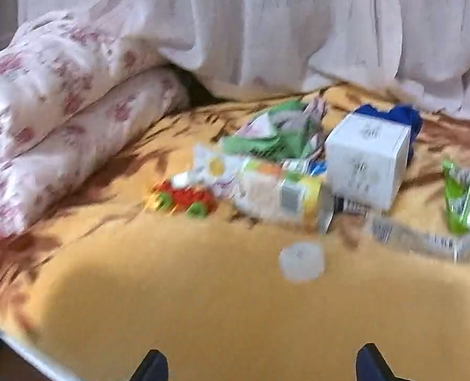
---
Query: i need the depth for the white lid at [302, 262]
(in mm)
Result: 220mm.
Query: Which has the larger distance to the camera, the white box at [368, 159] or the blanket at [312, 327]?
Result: The white box.
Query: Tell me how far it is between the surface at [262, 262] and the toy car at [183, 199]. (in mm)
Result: 142mm.
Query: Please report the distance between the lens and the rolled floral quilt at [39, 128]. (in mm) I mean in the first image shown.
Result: 423mm.
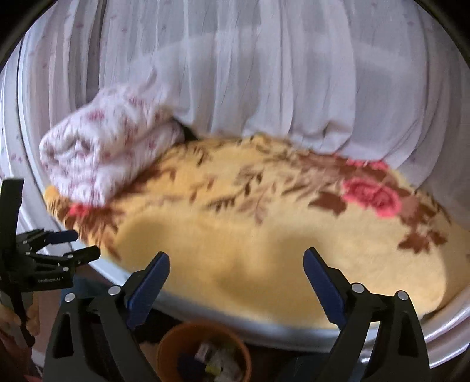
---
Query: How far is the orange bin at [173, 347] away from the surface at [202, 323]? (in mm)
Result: 140mm.
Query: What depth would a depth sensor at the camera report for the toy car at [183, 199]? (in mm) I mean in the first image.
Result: 349mm.
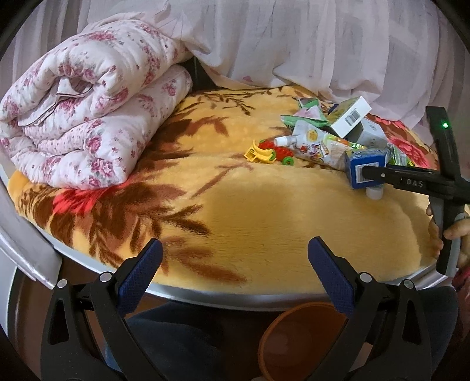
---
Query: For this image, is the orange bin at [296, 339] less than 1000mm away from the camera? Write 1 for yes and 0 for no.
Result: 1
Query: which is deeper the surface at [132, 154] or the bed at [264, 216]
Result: The surface at [132, 154].
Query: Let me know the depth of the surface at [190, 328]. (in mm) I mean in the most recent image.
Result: 255mm.
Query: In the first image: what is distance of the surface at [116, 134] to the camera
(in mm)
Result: 573mm.
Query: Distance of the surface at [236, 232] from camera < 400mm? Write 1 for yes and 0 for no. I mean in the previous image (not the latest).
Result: 1
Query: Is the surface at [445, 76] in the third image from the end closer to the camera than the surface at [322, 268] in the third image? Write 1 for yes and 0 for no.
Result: 0
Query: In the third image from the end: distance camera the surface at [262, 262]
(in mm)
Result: 237mm.
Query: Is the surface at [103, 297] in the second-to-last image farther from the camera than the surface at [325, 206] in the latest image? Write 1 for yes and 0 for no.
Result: 0
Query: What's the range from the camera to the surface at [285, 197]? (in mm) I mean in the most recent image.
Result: 218mm.
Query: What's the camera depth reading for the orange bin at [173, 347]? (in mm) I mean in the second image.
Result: 372mm.
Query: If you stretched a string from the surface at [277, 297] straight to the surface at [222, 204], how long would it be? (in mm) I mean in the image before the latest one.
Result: 252mm.
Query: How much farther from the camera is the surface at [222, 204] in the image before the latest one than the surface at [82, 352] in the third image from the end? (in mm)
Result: 212mm.
